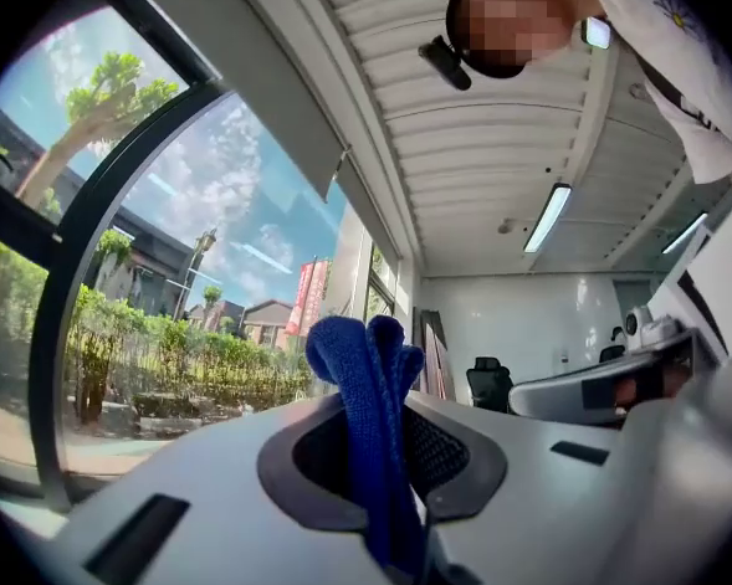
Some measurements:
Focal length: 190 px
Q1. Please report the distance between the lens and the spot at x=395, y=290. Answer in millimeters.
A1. 2667

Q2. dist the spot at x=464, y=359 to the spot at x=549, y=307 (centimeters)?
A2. 189.4

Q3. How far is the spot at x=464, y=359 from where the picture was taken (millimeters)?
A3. 2824

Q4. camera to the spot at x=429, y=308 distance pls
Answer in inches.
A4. 133.9

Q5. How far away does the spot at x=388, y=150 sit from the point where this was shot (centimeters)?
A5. 143.0

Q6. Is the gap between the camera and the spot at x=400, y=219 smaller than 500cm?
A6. Yes.

